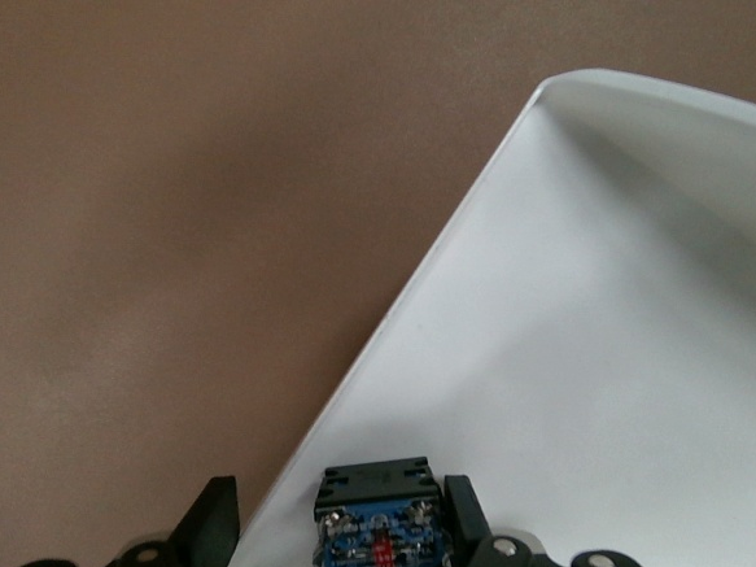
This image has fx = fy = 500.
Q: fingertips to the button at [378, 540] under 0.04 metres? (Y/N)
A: Y
